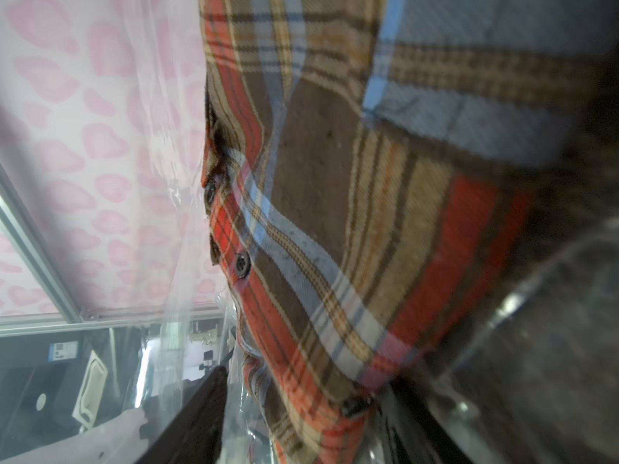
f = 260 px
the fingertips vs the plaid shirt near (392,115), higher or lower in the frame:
Lower
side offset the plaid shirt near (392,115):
Right 2 cm
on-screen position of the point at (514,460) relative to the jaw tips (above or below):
Below
